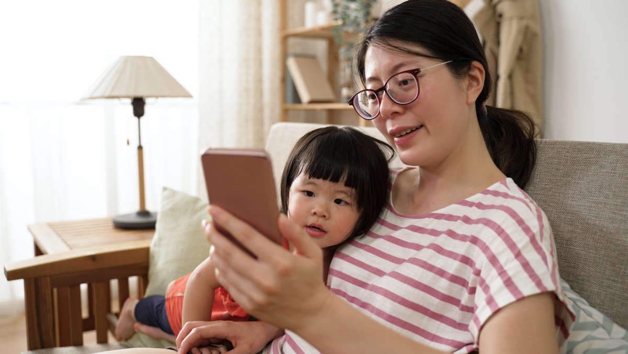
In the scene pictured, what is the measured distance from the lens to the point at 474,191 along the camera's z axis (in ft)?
3.35

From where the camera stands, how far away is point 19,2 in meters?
2.66

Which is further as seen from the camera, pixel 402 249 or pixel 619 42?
pixel 619 42

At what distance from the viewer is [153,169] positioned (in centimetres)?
309

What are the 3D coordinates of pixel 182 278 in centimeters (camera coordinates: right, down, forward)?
(-36, 28, 149)

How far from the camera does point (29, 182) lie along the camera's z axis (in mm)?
2797

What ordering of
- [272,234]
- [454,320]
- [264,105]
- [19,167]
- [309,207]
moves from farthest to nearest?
[264,105] > [19,167] > [309,207] > [454,320] > [272,234]

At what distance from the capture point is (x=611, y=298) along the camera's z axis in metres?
0.92

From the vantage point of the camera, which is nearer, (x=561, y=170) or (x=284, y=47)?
(x=561, y=170)

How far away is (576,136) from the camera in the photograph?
7.23 feet

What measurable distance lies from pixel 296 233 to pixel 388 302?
362 millimetres

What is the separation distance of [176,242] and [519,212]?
115 cm

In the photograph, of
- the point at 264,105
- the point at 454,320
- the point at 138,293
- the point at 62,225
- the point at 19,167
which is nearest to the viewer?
the point at 454,320

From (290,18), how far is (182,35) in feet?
2.32

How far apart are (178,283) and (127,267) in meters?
0.34

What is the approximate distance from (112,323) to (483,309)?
4.45ft

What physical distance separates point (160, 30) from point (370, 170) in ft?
7.39

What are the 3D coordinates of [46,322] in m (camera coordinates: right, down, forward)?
(-0.78, 0.42, 1.56)

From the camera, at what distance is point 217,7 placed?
310 centimetres

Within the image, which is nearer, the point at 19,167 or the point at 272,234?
the point at 272,234

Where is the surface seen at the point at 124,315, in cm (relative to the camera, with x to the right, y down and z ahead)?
(-60, 44, 168)

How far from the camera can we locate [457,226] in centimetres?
95

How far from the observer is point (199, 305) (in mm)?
1229
